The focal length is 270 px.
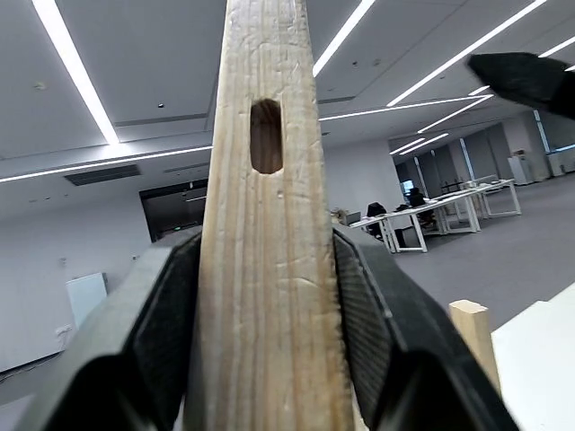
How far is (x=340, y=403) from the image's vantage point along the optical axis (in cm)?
6.7

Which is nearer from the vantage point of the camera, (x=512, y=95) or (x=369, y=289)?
(x=369, y=289)

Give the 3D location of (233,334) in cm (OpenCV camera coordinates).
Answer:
(-1.3, 2.9, 7.1)

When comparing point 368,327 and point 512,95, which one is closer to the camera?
point 368,327

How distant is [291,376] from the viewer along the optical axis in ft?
0.22

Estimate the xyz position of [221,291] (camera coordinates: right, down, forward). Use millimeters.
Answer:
(-16, 19, 75)

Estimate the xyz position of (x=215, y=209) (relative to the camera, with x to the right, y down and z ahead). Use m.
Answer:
(-0.020, -0.004, 0.084)

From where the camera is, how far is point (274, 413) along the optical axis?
0.07m

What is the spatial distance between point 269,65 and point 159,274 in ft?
0.28

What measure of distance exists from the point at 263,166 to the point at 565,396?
1.869ft

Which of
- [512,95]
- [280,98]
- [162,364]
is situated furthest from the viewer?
[512,95]

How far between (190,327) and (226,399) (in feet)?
0.07

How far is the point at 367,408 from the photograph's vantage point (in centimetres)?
6.4

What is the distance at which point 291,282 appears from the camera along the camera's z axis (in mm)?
76

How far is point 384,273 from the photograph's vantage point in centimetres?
6.4

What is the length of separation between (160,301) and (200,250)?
24 millimetres

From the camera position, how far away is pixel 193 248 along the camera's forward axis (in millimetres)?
79

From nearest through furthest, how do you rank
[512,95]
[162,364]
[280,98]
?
[162,364], [280,98], [512,95]

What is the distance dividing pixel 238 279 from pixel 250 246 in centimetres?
1.0

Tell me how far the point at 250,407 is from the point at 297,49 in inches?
4.70

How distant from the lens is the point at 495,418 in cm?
4.5

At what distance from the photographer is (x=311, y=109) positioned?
0.317ft
